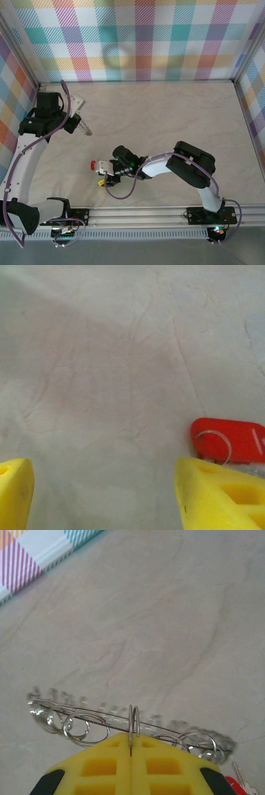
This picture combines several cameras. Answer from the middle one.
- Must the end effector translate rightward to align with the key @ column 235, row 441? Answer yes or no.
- yes
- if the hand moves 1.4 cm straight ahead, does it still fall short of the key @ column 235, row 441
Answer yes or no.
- yes
